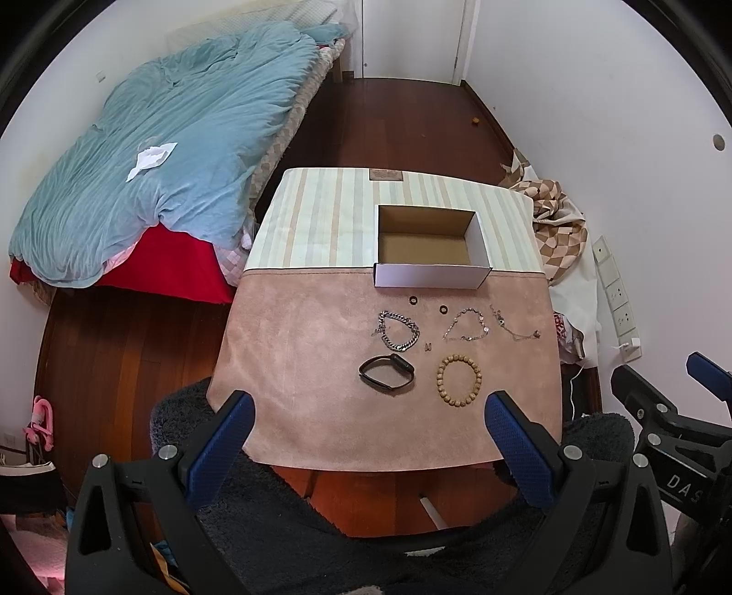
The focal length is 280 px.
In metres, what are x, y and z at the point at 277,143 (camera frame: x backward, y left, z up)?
(-0.656, 0.255, 0.468)

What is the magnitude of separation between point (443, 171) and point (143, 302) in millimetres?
1536

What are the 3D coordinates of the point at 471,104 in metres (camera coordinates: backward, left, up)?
(-1.653, -0.809, 1.619)

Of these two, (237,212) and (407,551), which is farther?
(237,212)

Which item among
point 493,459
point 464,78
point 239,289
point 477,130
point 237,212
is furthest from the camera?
point 464,78

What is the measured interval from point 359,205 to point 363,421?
39.9cm

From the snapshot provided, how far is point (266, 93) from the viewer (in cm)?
58.8

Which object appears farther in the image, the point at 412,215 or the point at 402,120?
the point at 402,120

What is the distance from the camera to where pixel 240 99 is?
548mm

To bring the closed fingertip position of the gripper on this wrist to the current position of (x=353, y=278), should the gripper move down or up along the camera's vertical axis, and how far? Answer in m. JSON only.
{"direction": "up", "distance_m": 0.089}

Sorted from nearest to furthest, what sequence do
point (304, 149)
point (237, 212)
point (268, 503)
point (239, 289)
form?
point (268, 503) → point (239, 289) → point (237, 212) → point (304, 149)

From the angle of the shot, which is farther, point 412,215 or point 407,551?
point 412,215

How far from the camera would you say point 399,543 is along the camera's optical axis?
0.338 metres

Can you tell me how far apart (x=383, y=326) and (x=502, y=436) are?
34.1cm

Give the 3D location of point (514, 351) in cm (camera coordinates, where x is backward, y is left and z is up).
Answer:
(-41.3, -24.1, -6.7)

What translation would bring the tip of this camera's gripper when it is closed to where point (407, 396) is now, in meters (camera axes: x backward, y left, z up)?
(-0.256, -0.057, -0.088)

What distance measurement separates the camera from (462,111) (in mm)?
1576

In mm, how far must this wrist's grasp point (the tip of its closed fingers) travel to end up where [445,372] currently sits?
299

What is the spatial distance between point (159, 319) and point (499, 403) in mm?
1202

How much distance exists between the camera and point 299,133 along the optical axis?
138.4 centimetres

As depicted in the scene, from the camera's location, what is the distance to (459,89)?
1.787 metres

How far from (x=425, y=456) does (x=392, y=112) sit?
189.9 centimetres

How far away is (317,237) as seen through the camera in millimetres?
500

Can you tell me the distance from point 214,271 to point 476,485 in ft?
3.121

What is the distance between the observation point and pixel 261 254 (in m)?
0.483

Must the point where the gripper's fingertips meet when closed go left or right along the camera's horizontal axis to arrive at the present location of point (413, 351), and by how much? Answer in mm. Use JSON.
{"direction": "right", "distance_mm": 68}

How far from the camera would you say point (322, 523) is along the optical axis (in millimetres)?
321
